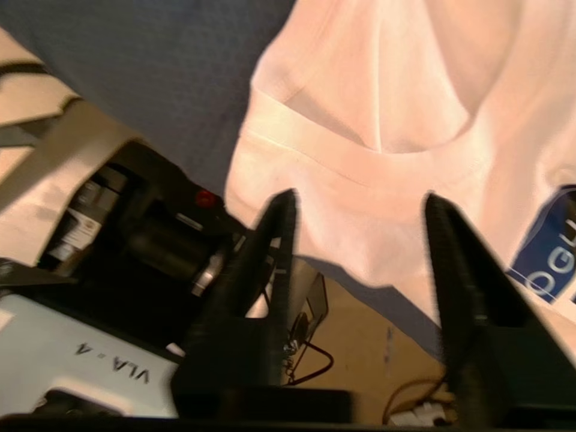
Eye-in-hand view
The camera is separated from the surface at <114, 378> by 31.1 centimetres.
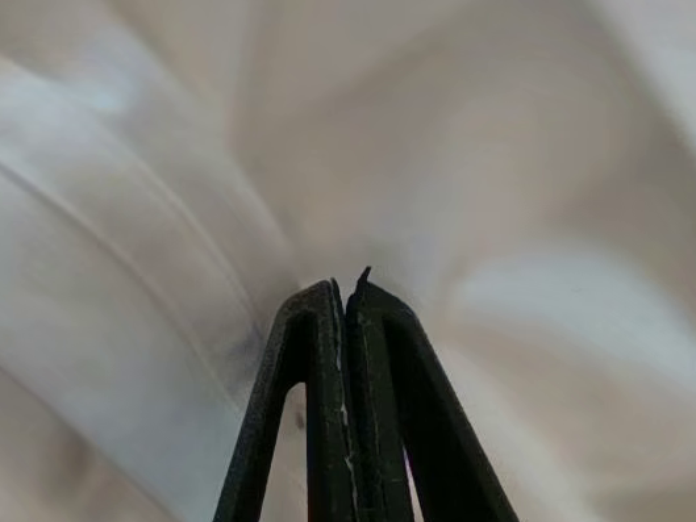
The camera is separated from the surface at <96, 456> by 14.2 centimetres.
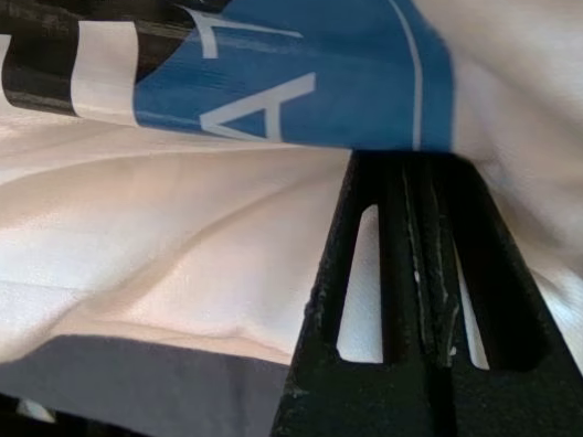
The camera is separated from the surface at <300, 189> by 13.7 centimetres.
